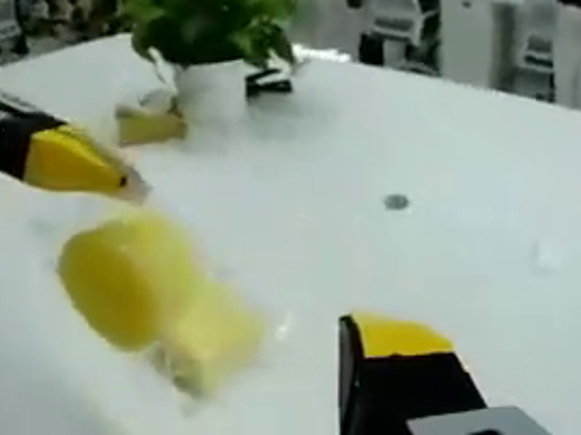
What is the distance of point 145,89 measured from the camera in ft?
3.677

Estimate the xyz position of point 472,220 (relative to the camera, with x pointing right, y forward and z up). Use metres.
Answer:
(0.249, 0.585, -0.015)

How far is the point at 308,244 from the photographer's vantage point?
55.8 centimetres

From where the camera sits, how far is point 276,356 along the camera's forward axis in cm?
41.3

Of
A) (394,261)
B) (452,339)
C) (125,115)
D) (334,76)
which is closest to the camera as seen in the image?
(452,339)

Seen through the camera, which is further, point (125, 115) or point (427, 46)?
point (427, 46)

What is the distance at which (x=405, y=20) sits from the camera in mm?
3127

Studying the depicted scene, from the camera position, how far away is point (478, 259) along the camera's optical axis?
519mm

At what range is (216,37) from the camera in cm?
75.8

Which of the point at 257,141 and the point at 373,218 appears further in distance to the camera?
the point at 257,141

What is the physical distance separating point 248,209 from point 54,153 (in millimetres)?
434

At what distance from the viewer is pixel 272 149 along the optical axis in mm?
782

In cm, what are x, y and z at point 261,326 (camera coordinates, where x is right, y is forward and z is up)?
(-2.1, 39.7, -9.6)

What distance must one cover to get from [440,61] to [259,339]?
123.27 inches

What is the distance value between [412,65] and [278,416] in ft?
10.921

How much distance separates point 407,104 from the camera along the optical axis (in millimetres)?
950

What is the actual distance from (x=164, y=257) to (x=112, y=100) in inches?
37.47

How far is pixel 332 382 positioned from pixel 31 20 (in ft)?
19.226

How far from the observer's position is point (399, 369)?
0.085 m

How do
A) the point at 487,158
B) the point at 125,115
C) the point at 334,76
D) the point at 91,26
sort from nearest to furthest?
the point at 487,158 → the point at 125,115 → the point at 334,76 → the point at 91,26

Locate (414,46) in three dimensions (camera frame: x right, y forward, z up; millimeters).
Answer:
(980, 3150, 1186)

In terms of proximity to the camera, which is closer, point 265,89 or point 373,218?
point 373,218

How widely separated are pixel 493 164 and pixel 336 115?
1.143 feet
